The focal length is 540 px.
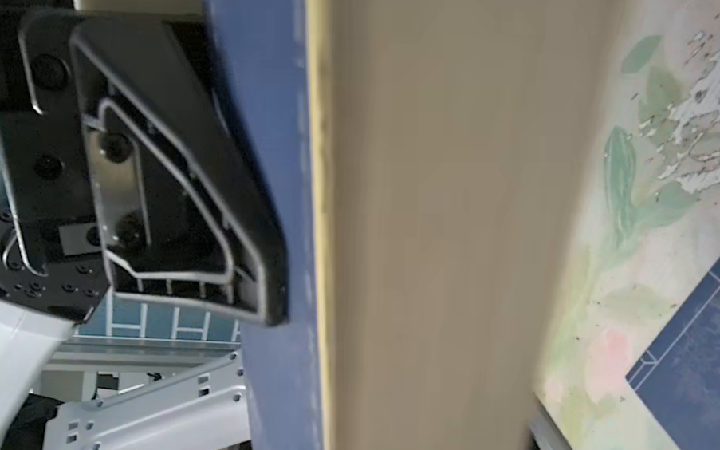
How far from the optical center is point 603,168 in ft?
1.131

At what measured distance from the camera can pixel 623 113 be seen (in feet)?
1.110

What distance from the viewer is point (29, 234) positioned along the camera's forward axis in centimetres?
13.7

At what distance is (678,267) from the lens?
28.4 centimetres

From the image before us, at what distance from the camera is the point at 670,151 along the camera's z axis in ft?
0.997

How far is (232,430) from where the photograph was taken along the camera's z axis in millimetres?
352

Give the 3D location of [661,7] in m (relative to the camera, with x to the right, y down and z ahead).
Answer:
(0.167, -0.109, 0.329)

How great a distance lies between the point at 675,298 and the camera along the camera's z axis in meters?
0.282

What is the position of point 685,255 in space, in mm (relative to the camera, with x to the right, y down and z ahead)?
(167, 17, 281)

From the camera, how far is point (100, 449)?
13.43 inches

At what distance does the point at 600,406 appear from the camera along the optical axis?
311mm

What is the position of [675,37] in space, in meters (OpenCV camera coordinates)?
(0.170, -0.090, 0.315)
